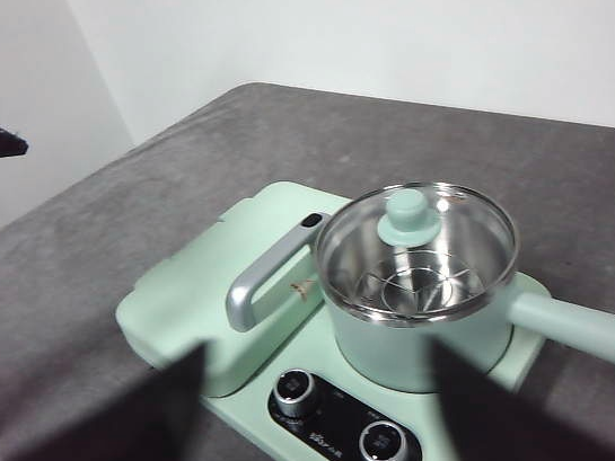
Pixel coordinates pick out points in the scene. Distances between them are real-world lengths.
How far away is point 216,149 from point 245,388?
573mm

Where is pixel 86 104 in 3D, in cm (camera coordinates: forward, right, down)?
(150.7, -64.6, -37.0)

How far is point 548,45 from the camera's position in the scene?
2.367ft

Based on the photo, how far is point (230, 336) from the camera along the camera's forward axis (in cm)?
44.4

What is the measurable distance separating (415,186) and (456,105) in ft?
1.619

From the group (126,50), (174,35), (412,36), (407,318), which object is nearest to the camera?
(407,318)

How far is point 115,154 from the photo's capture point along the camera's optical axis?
1621 mm

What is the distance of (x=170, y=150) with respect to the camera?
0.954 metres

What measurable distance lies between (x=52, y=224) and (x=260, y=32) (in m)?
0.562

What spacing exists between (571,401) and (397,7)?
661 millimetres

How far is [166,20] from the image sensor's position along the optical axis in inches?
48.49

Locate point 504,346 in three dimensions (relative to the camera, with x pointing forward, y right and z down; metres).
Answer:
(0.405, 0.158, 0.093)

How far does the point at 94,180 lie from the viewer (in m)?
0.914

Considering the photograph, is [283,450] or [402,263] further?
[402,263]

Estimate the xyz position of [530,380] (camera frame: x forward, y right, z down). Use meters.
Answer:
(0.449, 0.198, 0.133)

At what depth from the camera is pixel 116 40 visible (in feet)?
4.677

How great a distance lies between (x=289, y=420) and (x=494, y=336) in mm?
172

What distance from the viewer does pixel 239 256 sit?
0.528 meters

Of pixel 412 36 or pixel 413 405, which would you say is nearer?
pixel 413 405

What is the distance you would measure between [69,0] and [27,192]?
0.556m

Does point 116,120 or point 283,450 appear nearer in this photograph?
point 283,450

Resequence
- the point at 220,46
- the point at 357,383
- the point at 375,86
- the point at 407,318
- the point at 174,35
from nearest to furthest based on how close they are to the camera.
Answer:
the point at 407,318
the point at 357,383
the point at 375,86
the point at 220,46
the point at 174,35

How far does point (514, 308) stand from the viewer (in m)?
0.372
